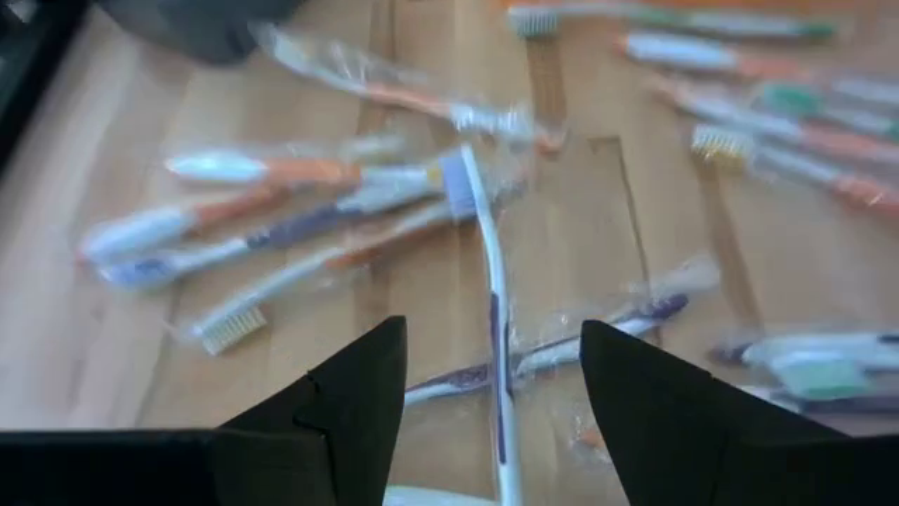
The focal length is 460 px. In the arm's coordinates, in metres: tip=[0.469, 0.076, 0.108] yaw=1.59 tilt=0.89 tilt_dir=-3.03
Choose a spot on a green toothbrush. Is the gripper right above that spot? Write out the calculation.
Green toothbrush: pixel (791, 99)
Spot straight below the gripper: (502, 398)
Error right in the image ≈ 0.160 m
Error up in the image ≈ 0.154 m
Image right, in the arm's axes = (cos(yaw), sin(yaw)) = (cos(1.59), sin(1.59)) = (-0.019, 1.000)
Image up, in the arm's axes = (-sin(yaw), cos(yaw)) = (-1.000, -0.019)
Move = error right × image right + error up × image up = 0.160 × (-0.019, 1.000) + 0.154 × (-1.000, -0.019) = (-0.157, 0.157) m
Target = tip + move = (0.469, 0.076) + (-0.157, 0.157) = (0.312, 0.233) m
Length of the move = √((-0.157)² + 0.157²) = 0.222 m
Lined up (within 0.02 m)? 0.222 ≥ 0.02, so no
